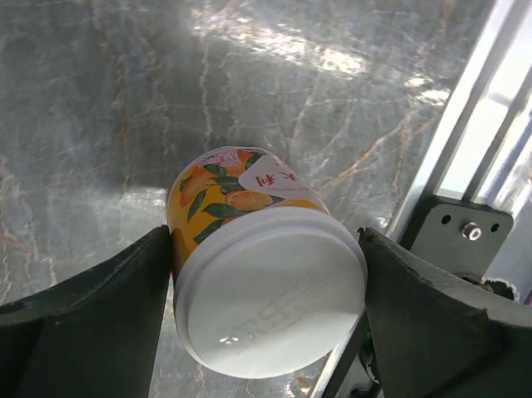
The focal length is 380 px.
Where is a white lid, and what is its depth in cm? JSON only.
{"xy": [271, 289], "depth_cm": 11.5}
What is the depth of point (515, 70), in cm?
19.4
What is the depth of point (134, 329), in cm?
10.4
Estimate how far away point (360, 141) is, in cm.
18.9
